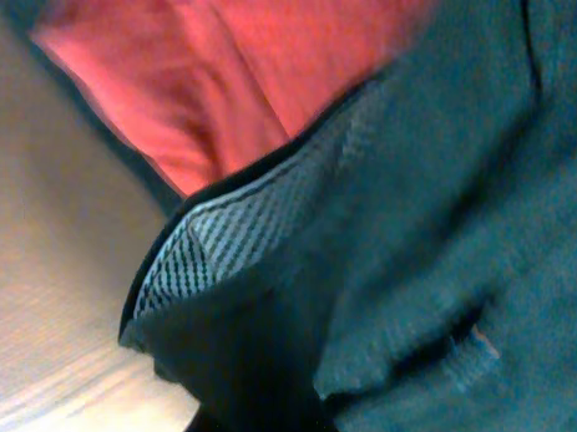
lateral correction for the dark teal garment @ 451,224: right
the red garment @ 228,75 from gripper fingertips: 0.14 m
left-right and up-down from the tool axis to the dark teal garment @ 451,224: 0.10 m to the right / 0.02 m down
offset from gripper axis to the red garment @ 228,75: 0.02 m to the left / 0.06 m up
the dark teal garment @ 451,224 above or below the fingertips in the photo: above
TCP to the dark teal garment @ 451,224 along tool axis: 0.13 m
